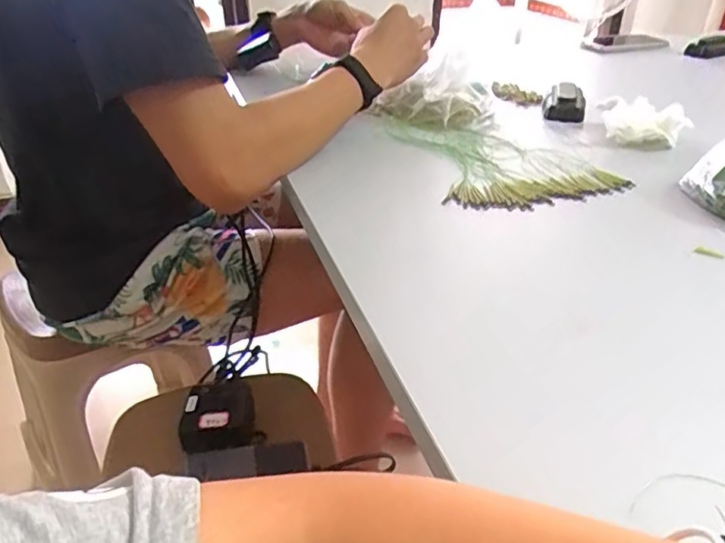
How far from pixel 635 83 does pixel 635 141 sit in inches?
22.03

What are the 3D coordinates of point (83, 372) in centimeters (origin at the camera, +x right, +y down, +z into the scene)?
(-47.0, 17.0, 97.8)

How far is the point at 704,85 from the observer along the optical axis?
1117 millimetres

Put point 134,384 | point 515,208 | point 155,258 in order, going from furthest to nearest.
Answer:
point 134,384, point 155,258, point 515,208

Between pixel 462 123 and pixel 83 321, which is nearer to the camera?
pixel 462 123

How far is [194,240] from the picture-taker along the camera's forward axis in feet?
2.904

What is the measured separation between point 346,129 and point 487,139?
171 millimetres

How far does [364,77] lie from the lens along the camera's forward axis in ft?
2.286

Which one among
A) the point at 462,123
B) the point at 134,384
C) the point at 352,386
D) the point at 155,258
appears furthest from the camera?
the point at 134,384

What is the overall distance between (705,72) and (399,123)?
71.8 centimetres

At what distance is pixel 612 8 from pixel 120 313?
84.93 inches

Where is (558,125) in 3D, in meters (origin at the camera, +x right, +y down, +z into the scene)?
(0.252, -0.188, 0.749)

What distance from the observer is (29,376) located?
0.977m

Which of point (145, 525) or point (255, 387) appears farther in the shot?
point (255, 387)

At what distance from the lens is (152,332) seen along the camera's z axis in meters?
0.886

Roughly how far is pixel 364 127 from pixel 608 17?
6.334 ft

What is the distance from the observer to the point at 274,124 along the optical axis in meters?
0.592

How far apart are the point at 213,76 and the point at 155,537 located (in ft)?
1.524

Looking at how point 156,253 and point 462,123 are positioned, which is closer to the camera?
point 462,123

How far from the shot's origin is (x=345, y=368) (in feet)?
3.286

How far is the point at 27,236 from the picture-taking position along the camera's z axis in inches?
32.95

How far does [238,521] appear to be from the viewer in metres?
0.219

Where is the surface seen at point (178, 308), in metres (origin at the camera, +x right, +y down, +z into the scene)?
(-0.272, 0.054, 0.861)
